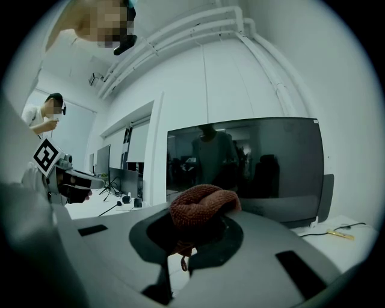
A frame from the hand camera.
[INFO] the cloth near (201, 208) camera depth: 0.07 meters
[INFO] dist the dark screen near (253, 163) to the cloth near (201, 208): 0.25 meters
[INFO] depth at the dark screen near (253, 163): 0.24 meters
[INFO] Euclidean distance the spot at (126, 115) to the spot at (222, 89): 1.34 meters
